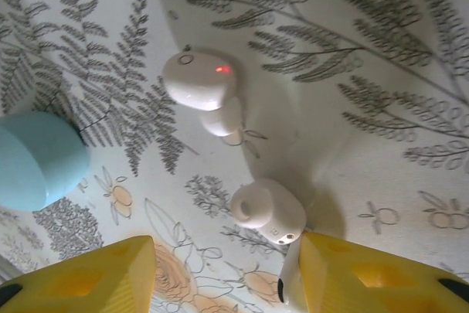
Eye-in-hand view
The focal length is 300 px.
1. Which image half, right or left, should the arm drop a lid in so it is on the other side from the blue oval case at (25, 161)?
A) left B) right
B) right
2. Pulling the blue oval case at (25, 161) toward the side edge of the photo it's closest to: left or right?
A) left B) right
A) left
